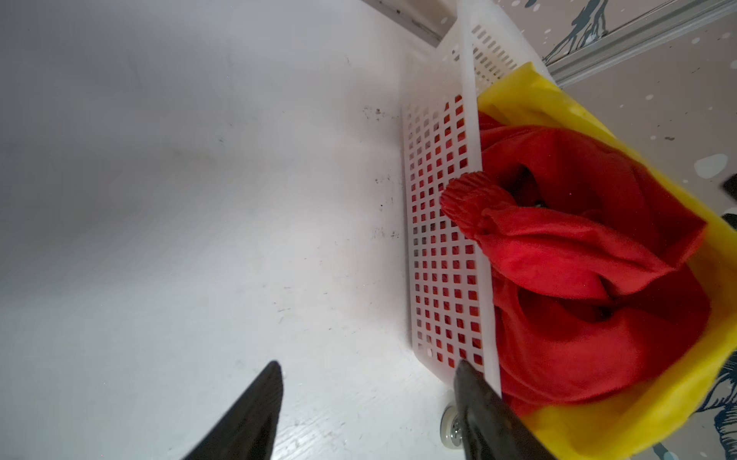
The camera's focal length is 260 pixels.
* **distance, fingertips to the red shorts seen at (x=578, y=259):** 108mm
* **TCP correction for the yellow shorts seen at (x=622, y=422):** Right 125mm and down 49mm
* **the yellow shorts seen at (x=622, y=422) forward distance from tips along the gripper's axis:** 9mm
